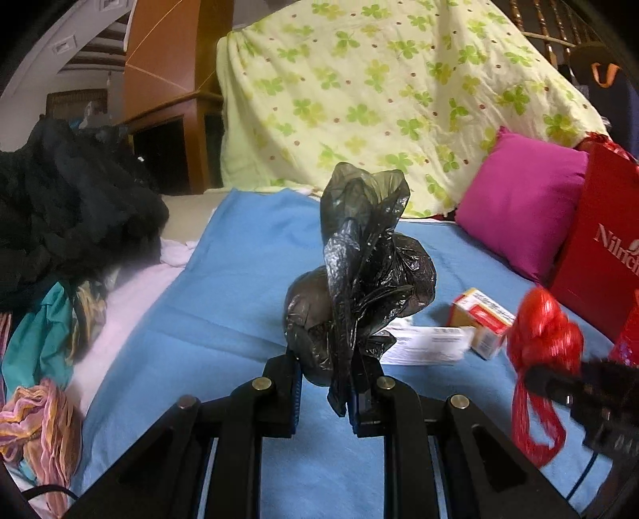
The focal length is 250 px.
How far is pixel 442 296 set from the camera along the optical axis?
0.348 meters

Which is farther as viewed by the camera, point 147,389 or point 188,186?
point 188,186

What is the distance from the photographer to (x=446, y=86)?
0.615 meters

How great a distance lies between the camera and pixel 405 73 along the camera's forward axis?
0.668m

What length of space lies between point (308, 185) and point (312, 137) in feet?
0.601

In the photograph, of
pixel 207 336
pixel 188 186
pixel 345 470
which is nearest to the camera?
pixel 345 470

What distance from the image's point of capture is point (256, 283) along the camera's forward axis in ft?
1.308

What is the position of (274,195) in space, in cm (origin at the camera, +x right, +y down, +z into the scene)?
(-10.8, -19.4, 57.6)

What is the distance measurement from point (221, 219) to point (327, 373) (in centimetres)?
52.9

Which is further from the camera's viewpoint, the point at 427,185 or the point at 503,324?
the point at 427,185

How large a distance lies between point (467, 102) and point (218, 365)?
3.154 ft

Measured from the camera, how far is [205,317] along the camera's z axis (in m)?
0.322

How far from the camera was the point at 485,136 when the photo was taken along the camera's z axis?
57.1 centimetres

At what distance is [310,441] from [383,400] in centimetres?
15.8

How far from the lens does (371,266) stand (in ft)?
0.325

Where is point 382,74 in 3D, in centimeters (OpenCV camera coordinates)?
(24.5, -76.6, 68.5)

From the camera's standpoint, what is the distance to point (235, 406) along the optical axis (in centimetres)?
6.6

